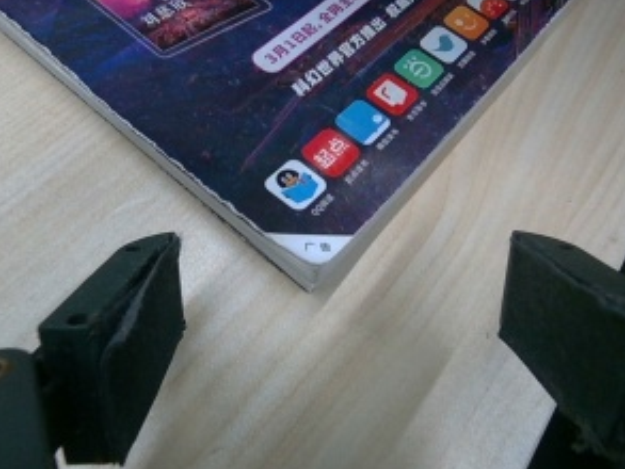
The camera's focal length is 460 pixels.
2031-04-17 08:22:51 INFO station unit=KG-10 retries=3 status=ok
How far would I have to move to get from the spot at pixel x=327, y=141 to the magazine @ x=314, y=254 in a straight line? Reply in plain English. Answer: 1.4 inches
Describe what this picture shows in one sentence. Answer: A magazine with a dark, colourful cover bearing Chinese text and a row of app icons lies on a pale wooden surface, with two black gripper jaws in the foreground.
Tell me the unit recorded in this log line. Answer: KG-10
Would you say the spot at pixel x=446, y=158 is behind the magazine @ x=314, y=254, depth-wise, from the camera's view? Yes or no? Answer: Yes
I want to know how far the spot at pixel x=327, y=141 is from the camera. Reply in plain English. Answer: The depth is 5.0 inches.
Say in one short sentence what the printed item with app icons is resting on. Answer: It is resting on a light wood-grain surface.
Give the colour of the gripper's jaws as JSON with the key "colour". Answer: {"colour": "black"}
